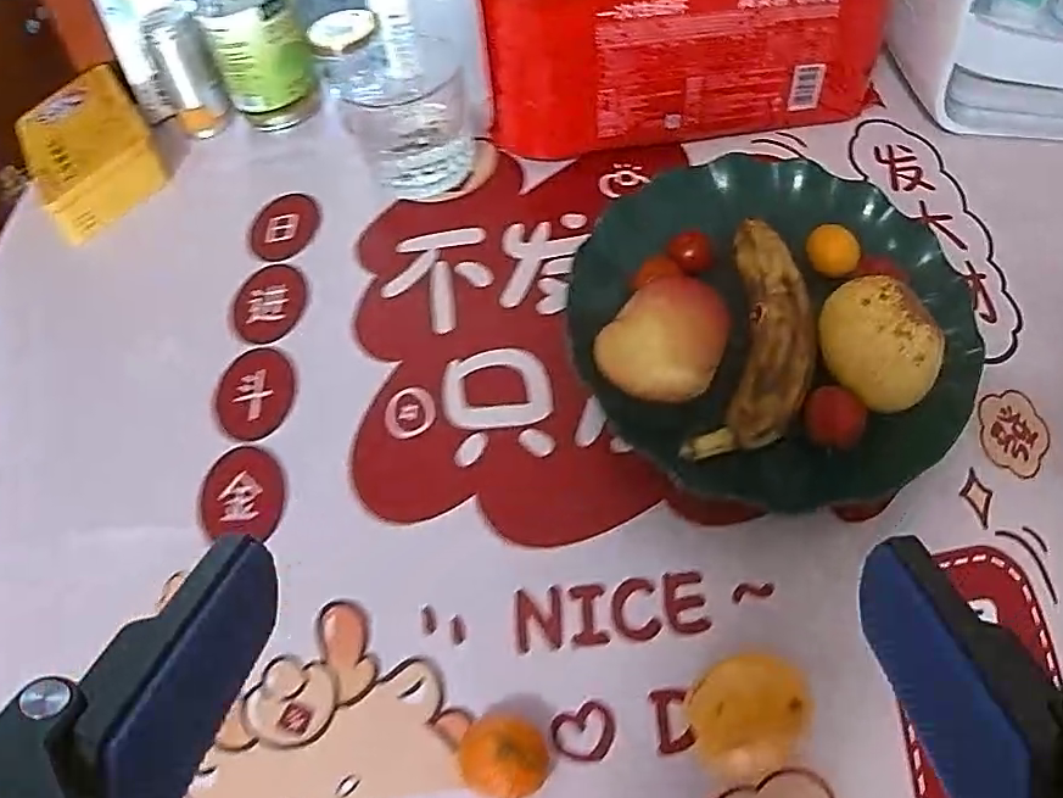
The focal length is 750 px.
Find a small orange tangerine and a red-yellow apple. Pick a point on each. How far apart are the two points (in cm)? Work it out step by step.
Small orange tangerine: pixel (504, 755), depth ≈ 27.1 cm
Red-yellow apple: pixel (661, 341), depth ≈ 35.2 cm
Gap across the image ≈ 18.2 cm
Depth gap = 35.2 - 27.1 = 8.1 cm
Total distance = sqrt(gap across the image^2 + depth gap^2) = sqrt(18.2^2 + 8.1^2) = 19.9 cm
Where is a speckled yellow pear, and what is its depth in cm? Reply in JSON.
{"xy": [879, 341], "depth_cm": 34.7}
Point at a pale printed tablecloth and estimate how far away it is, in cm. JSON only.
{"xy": [79, 436], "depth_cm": 40.7}
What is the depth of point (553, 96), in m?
0.459
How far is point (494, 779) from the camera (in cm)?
27.0
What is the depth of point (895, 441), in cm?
36.1
